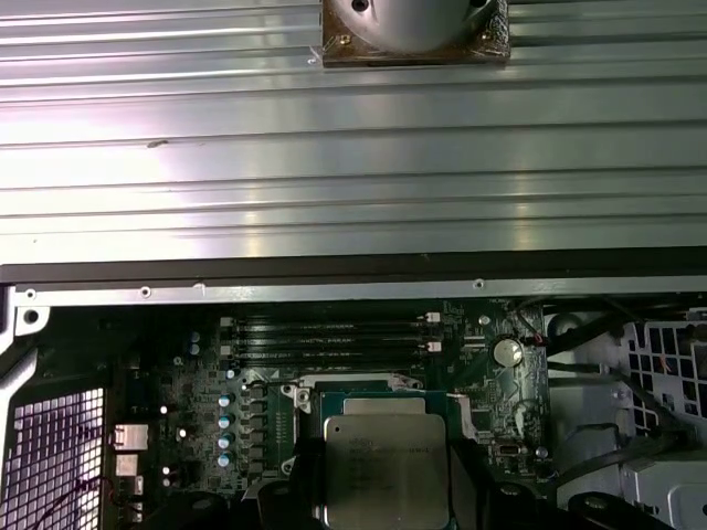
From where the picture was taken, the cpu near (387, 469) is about 0.149 m away.
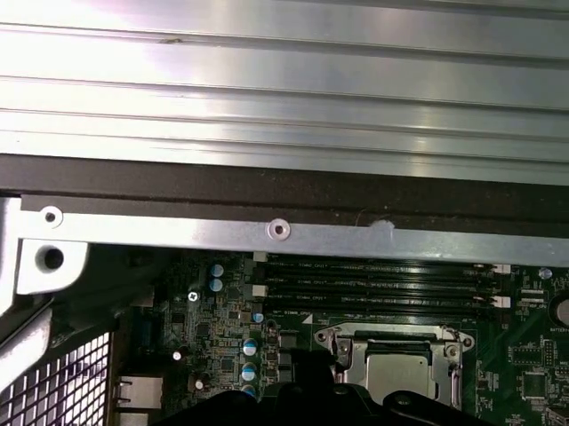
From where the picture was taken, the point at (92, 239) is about 0.077 m away.
